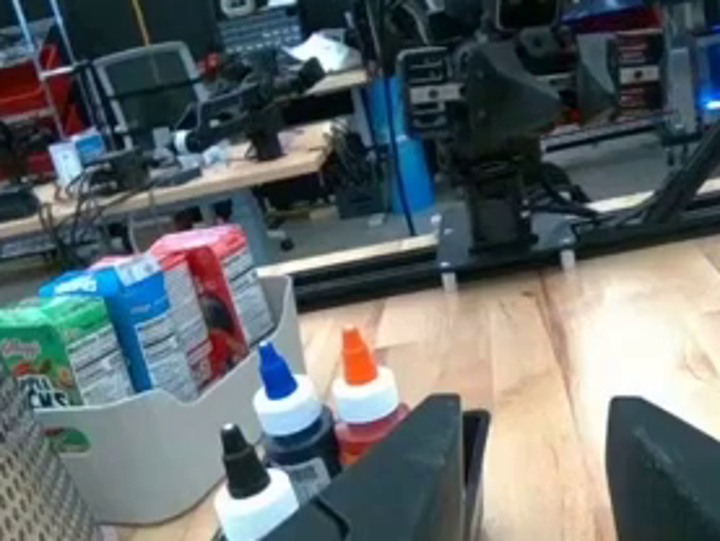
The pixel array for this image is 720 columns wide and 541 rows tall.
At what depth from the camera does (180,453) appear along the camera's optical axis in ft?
1.62

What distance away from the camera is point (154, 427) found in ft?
1.57

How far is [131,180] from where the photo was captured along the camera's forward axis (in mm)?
2295

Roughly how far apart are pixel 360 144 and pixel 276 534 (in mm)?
2685

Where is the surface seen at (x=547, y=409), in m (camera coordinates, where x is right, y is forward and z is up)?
(0.116, 0.507, -0.086)

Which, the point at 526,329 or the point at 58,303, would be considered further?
the point at 526,329

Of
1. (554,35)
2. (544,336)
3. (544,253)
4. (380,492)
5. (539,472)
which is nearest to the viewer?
(380,492)

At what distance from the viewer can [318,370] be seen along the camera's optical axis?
2.139 feet

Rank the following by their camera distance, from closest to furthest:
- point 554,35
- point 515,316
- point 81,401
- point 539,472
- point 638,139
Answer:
point 539,472 → point 81,401 → point 554,35 → point 515,316 → point 638,139

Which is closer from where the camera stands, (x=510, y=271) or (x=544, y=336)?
(x=544, y=336)

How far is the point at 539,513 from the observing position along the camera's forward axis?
40.8 cm

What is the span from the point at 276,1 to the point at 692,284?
14.825 ft

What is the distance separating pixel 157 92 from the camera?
3663 mm

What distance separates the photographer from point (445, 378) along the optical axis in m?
0.59

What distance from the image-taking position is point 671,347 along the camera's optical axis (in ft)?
1.77

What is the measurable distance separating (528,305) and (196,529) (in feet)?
1.05

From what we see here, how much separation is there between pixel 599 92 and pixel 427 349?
23.5 centimetres

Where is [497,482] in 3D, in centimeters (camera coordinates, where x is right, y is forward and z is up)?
(7.5, 44.4, -11.4)

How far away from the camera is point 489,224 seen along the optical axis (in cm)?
74.9

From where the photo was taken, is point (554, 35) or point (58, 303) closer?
point (58, 303)

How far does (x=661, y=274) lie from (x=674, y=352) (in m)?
0.15

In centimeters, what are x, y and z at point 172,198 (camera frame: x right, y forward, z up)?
(-45.3, 215.9, 17.5)

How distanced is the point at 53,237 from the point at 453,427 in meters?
2.24
